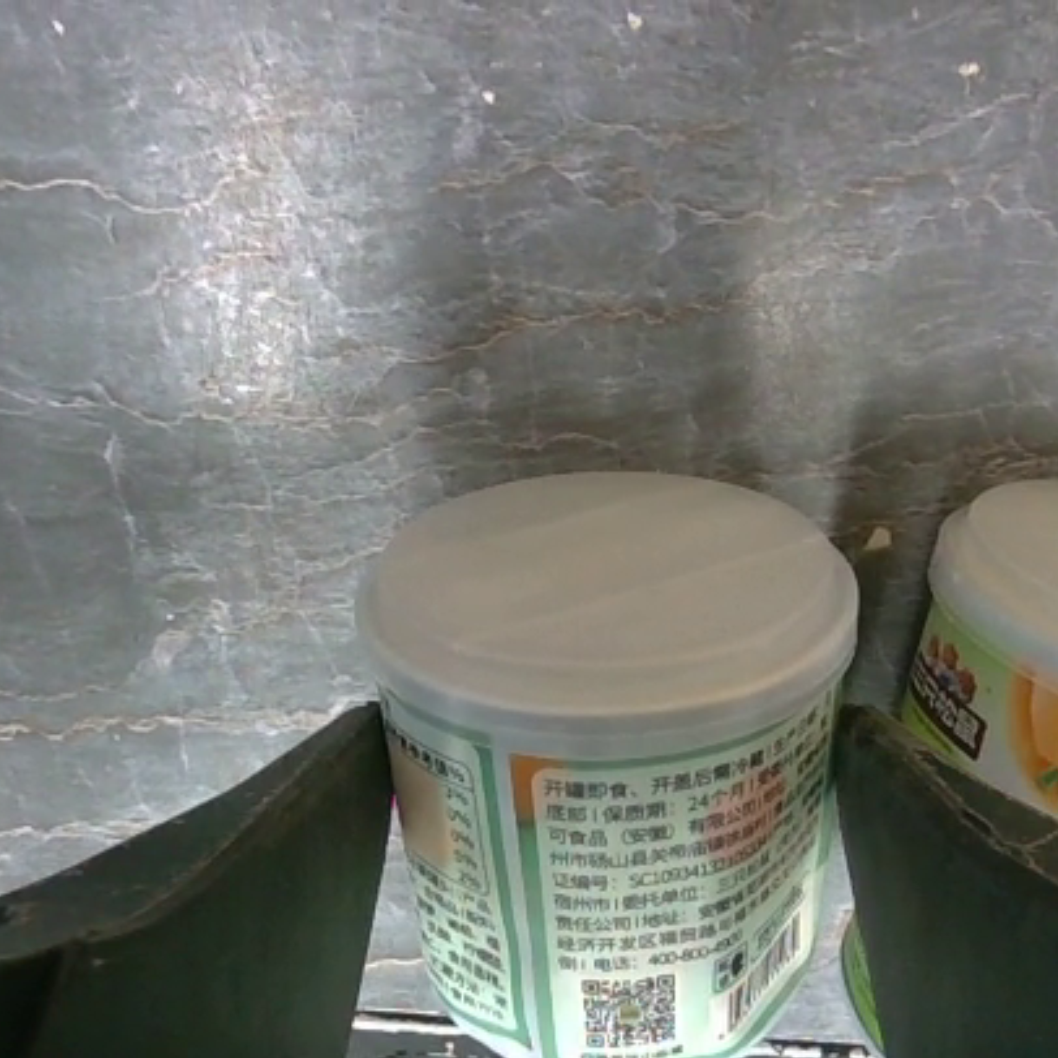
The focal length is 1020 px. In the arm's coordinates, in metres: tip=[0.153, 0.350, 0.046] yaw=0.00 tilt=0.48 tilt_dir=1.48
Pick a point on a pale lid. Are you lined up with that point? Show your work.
Pale lid: at (577, 600)
Going straight down, the gripper lands at: (612, 743)
Gap right in the image ≈ -0.005 m
Gap up in the image ≈ 0.027 m
Image right, in the arm's axes = (cos(yaw), sin(yaw)) = (cos(0.00), sin(0.00)) = (1.000, 0.000)
Image up, in the arm's axes = (-sin(yaw), cos(yaw)) = (0.000, 1.000)
Move = gap right × image right + gap up × image up = -0.005 × (1.000, 0.000) + 0.027 × (0.000, 1.000) = (-0.005, 0.027) m
Target = tip + move = (0.153, 0.350) + (-0.005, 0.027) = (0.148, 0.377) m
Distance to move = √((-0.005)² + 0.027²) = 0.027 m
Lined up (within 0.02 m)? 0.027 ≥ 0.02, so no
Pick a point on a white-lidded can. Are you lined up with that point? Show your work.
White-lidded can: at (611, 652)
Going straight down, the gripper lands at: (612, 743)
Gap right in the image ≈ -0.002 m
Gap up in the image ≈ 0.025 m
Image right, in the arm's axes = (cos(yaw), sin(yaw)) = (cos(0.00), sin(0.00)) = (1.000, 0.000)
Image up, in the arm's axes = (-sin(yaw), cos(yaw)) = (0.000, 1.000)
Move = gap right × image right + gap up × image up = -0.002 × (1.000, 0.000) + 0.025 × (0.000, 1.000) = (-0.002, 0.025) m
Target = tip + move = (0.153, 0.350) + (-0.002, 0.025) = (0.151, 0.375) m
Distance to move = √((-0.002)² + 0.025²) = 0.025 m
Lined up (within 0.02 m)? 0.025 ≥ 0.02, so no
